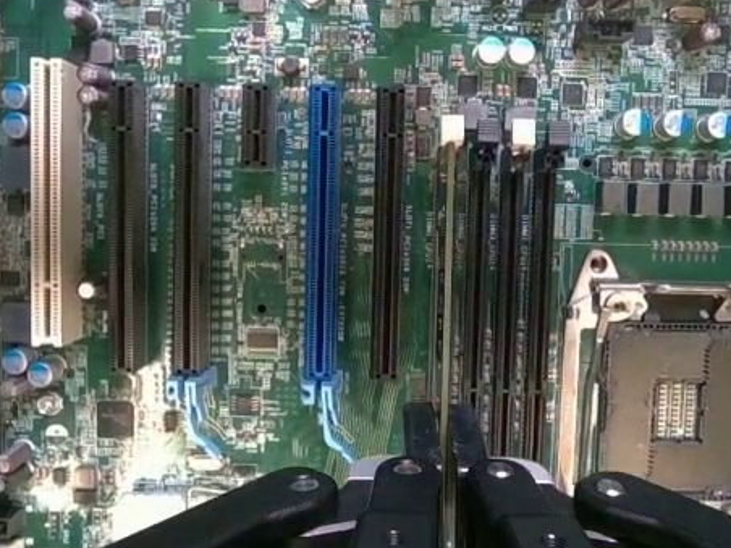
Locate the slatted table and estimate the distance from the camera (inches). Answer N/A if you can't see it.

N/A

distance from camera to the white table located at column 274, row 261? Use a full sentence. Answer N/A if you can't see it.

N/A

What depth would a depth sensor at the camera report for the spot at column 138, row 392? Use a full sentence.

The camera sees the spot at column 138, row 392 at a depth of 8.1in.

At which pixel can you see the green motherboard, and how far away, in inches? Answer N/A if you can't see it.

column 259, row 320, 8.0in

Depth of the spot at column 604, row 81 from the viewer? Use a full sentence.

Measured from the camera, the spot at column 604, row 81 is 7.7in away.

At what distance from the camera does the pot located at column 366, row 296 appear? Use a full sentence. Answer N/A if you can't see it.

N/A

